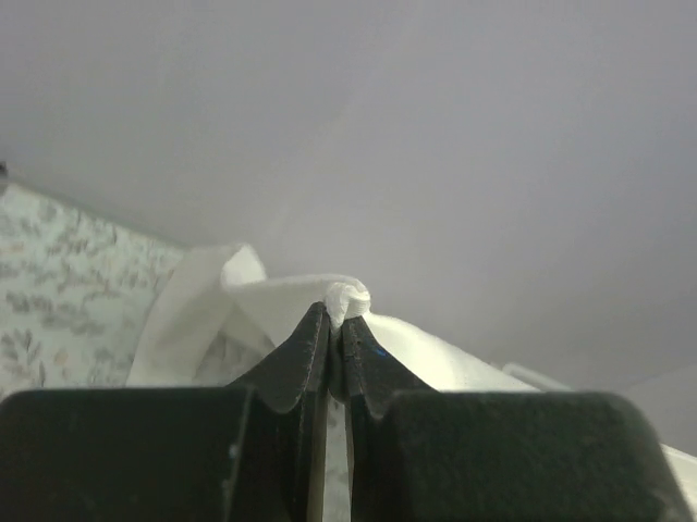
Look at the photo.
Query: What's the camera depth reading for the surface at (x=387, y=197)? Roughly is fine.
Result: The camera is 55 cm from the surface at (x=387, y=197).
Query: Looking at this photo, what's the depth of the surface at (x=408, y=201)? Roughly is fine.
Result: The surface at (x=408, y=201) sits about 56 cm away.
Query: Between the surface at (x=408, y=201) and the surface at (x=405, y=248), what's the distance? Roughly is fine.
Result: I get 9 cm.
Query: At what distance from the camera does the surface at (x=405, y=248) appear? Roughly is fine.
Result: About 62 cm from the camera.
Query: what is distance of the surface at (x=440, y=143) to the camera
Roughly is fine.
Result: It's 49 cm away.
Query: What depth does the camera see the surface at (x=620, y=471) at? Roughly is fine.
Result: The depth is 3 cm.
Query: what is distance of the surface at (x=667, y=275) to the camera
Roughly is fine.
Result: The depth is 63 cm.
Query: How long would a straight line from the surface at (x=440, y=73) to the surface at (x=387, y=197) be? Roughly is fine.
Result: Roughly 17 cm in a straight line.
